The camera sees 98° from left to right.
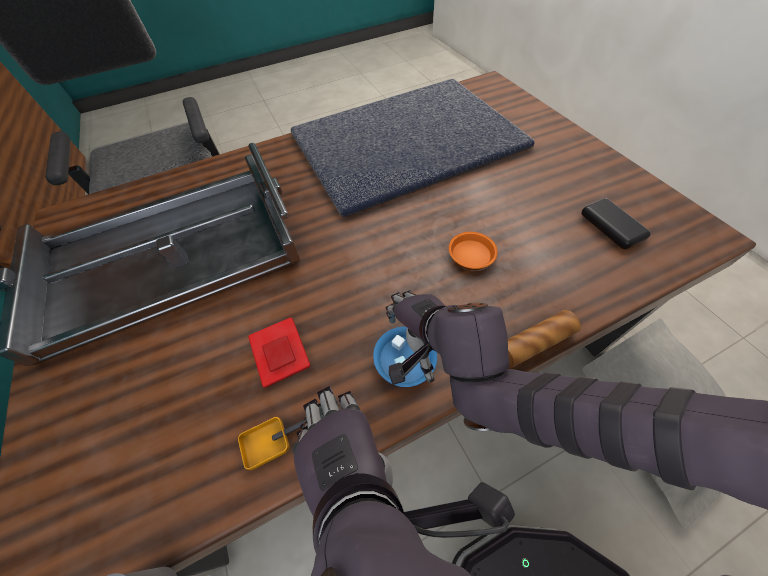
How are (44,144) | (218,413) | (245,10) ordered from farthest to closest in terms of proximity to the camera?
1. (245,10)
2. (44,144)
3. (218,413)

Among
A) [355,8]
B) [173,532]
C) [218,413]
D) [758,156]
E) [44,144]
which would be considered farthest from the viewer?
[355,8]

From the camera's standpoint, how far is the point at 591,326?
78.2cm

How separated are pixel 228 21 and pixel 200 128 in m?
2.34

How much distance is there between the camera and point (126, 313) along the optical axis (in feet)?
2.62

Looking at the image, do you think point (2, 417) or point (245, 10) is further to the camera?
point (245, 10)

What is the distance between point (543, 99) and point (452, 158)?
2036 millimetres

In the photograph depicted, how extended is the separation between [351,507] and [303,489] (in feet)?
0.28

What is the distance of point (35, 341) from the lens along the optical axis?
0.78m

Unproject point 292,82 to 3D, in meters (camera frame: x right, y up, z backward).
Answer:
(-0.826, 1.855, -3.038)

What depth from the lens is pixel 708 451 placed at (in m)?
0.22

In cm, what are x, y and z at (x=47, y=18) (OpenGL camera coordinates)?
(-121.4, 97.2, -121.4)

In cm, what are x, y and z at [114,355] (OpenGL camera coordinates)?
(-63.6, -15.9, -79.4)

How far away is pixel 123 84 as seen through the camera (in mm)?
2922

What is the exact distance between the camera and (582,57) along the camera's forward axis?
2174 mm

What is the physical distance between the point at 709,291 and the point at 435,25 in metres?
3.31

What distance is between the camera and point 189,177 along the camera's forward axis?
1.16 meters

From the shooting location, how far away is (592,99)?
222.2 cm

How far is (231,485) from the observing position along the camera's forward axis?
2.079 ft

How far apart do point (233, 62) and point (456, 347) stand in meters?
3.79

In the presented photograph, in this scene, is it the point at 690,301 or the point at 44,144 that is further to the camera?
the point at 44,144

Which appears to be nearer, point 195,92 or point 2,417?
point 2,417

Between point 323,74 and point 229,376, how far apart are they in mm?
3197
